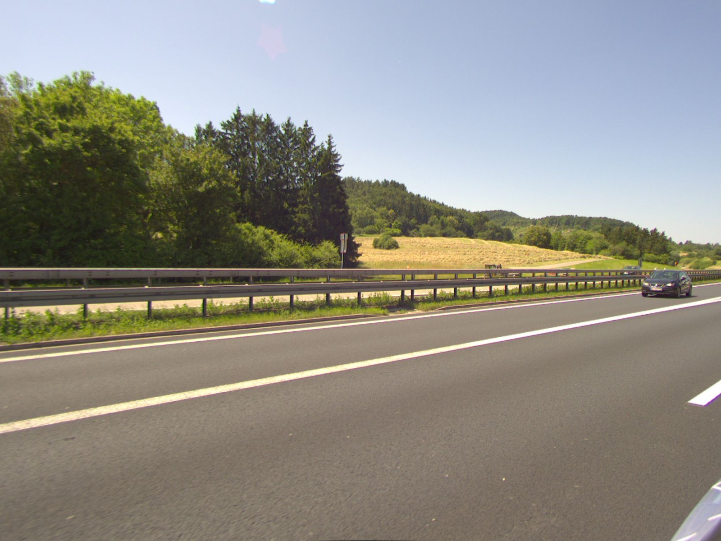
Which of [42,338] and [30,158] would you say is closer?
[42,338]

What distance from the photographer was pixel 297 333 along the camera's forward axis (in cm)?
991

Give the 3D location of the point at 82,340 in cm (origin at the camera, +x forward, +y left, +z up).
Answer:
(884, 542, -131)

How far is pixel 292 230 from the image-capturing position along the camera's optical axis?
187 feet

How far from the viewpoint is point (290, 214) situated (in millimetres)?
56477

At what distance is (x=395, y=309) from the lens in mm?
15838

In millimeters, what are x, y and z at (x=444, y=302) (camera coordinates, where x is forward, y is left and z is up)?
(16283, -3051, -1116)

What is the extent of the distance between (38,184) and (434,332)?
885 inches

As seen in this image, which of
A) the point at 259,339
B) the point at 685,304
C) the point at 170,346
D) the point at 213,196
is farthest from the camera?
the point at 213,196

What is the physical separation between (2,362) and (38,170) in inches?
771

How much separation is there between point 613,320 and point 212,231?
78.4ft

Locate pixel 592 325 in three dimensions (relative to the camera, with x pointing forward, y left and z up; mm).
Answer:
(11307, -5920, -1337)

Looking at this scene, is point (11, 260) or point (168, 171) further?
point (168, 171)

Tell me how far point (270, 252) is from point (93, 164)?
1141cm

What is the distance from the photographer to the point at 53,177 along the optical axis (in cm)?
2337

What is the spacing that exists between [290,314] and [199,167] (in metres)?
18.9

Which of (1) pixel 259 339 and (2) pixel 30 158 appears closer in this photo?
(1) pixel 259 339

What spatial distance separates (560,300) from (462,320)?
347 inches

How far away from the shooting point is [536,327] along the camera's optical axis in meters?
10.9

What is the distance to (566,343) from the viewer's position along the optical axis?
8579 mm

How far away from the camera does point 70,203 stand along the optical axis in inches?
929

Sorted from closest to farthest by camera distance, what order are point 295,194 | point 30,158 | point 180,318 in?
point 180,318
point 30,158
point 295,194

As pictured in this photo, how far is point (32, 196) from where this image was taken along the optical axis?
23.4 meters
